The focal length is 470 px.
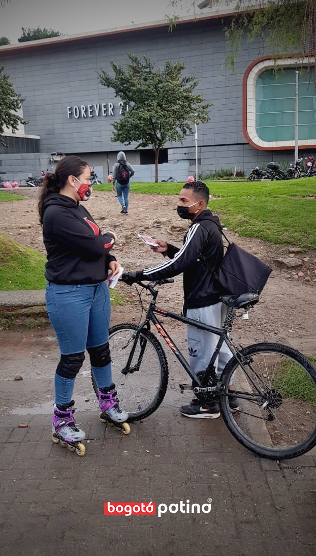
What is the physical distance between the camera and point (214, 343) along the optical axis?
12.4 ft

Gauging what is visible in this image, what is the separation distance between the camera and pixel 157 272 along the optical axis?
3611 millimetres

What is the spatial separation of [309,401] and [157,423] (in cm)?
124

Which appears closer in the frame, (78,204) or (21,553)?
(21,553)

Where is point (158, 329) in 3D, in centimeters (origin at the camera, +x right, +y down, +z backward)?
(0, 42, -392)

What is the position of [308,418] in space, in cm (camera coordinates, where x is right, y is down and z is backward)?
(119, 111, -375)

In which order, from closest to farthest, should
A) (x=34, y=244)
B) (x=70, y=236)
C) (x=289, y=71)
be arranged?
(x=70, y=236) < (x=34, y=244) < (x=289, y=71)

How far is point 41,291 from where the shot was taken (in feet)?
21.8

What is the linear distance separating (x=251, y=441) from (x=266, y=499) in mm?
511

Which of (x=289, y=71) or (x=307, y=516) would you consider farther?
(x=289, y=71)

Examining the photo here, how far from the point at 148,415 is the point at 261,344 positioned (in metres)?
1.16

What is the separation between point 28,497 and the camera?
3.00 m

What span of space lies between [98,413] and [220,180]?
31.8 m

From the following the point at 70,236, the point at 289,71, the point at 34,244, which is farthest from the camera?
the point at 289,71

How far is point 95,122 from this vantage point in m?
46.2

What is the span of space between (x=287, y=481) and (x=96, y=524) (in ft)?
4.12

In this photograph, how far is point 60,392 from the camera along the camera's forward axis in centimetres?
353

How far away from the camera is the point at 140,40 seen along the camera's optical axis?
1692 inches

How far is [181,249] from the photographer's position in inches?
142

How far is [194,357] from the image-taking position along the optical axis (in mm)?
3852

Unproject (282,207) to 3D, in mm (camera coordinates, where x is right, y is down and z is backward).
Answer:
(3209, -1818, -12227)

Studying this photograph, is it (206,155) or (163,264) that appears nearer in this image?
(163,264)

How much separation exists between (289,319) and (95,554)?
14.9ft
